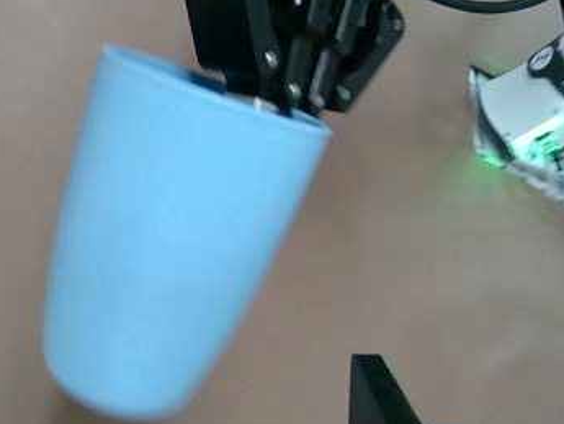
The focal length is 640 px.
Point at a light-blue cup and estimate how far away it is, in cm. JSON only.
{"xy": [188, 182], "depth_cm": 25.1}
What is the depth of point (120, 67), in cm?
26.0
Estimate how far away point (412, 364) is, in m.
0.672
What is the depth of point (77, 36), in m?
0.711
